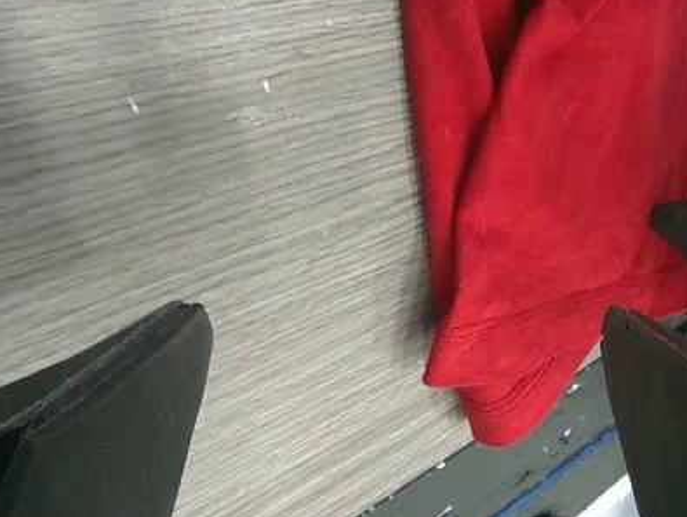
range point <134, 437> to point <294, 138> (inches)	4
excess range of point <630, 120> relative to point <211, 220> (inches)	3
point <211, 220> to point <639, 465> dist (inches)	5
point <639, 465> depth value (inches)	5
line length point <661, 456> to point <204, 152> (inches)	5
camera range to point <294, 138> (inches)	8
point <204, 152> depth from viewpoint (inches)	7
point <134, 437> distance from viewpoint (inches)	5
